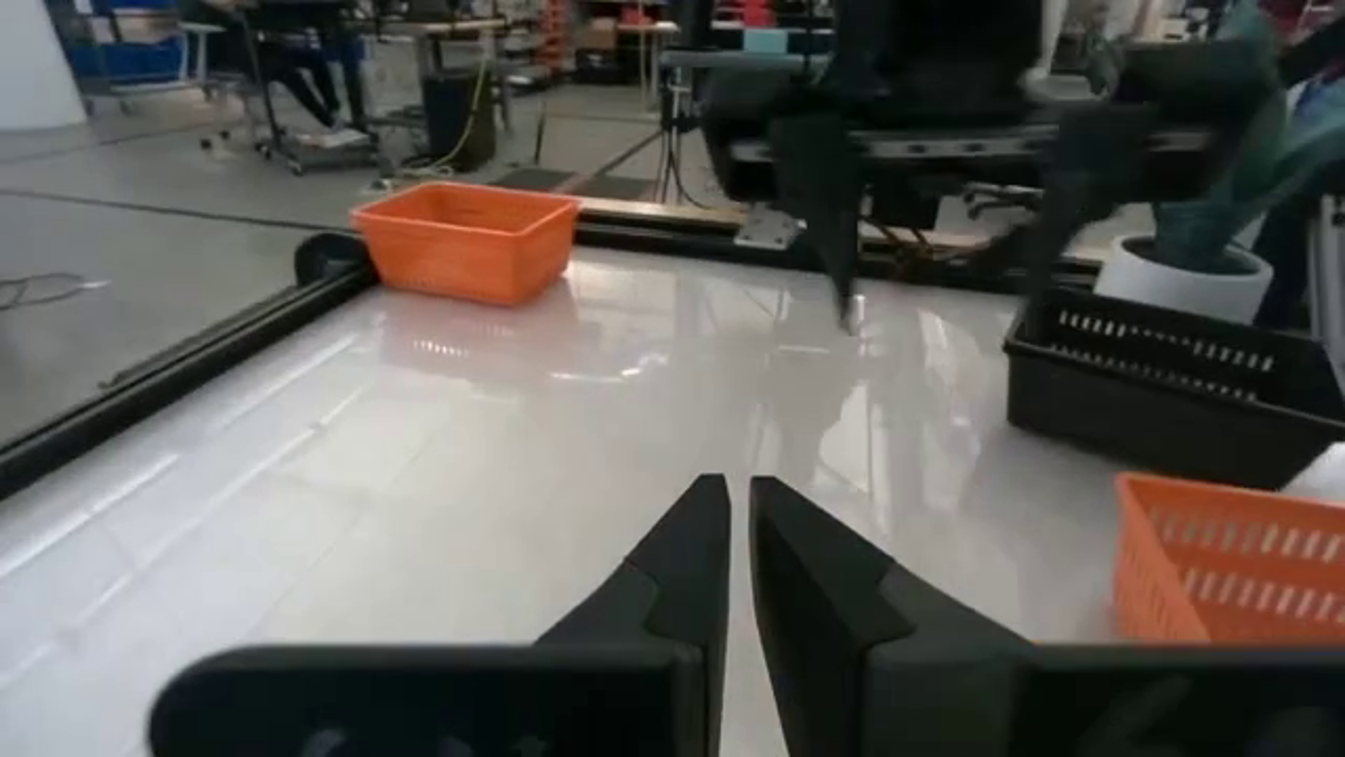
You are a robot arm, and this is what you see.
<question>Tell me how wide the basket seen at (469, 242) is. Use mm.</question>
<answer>193 mm.</answer>
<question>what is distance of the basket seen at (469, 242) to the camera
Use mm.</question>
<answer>592 mm.</answer>
